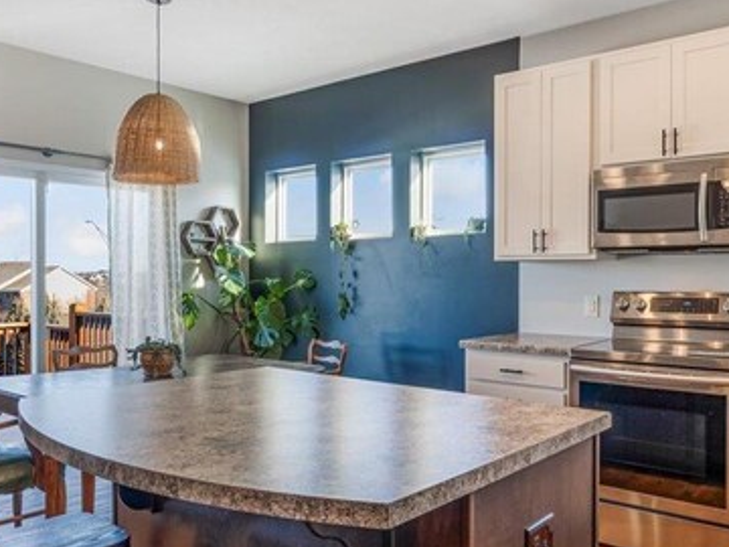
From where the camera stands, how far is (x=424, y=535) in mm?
1231

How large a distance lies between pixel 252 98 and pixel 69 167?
1.60m

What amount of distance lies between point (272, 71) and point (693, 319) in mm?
3275

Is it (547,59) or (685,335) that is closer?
(685,335)

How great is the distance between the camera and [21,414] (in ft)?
5.62

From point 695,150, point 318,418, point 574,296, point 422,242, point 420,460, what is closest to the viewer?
point 420,460

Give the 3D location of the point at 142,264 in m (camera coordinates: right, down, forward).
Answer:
(-1.60, -0.06, 5.04)

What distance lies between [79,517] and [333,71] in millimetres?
3782

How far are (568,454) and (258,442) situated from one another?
0.70m

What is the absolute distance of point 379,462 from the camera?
3.98 ft

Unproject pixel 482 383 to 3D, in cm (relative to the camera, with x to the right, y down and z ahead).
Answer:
(64, 59, 361)

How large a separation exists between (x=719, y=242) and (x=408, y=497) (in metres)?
2.61

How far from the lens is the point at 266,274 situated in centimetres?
570

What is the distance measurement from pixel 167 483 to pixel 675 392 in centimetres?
244

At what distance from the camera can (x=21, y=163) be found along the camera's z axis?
455cm

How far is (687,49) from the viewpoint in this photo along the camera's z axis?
3203 mm

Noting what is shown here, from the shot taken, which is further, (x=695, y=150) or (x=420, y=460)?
(x=695, y=150)

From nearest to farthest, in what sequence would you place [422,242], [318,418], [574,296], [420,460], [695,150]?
[420,460]
[318,418]
[695,150]
[574,296]
[422,242]

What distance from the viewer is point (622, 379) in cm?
305

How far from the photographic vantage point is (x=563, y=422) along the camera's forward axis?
5.08ft

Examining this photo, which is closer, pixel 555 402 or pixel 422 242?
pixel 555 402

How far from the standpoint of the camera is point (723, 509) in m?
2.79

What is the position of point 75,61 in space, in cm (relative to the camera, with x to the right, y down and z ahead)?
(-194, -142, 477)
